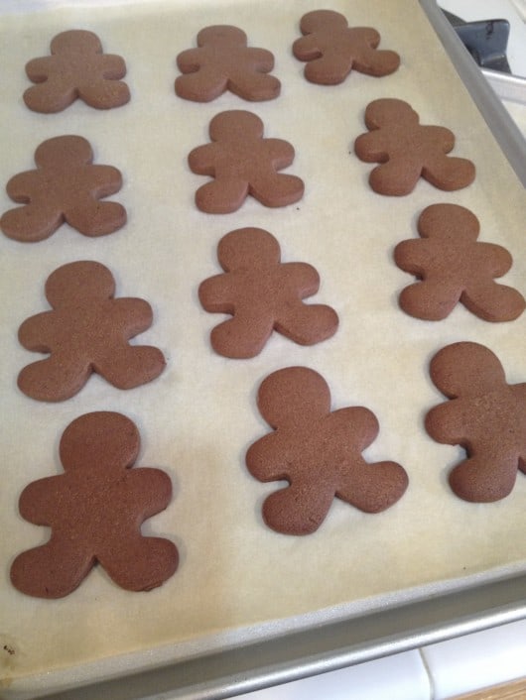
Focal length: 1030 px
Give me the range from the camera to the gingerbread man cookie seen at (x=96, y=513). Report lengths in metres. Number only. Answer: 0.460
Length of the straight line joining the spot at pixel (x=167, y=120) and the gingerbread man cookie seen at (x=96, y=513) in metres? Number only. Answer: 0.265
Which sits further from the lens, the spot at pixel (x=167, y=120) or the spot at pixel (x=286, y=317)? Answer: spot at pixel (x=167, y=120)
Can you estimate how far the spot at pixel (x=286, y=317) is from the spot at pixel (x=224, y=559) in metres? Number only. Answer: 0.130
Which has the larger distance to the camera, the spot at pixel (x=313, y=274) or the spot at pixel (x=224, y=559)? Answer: spot at pixel (x=313, y=274)
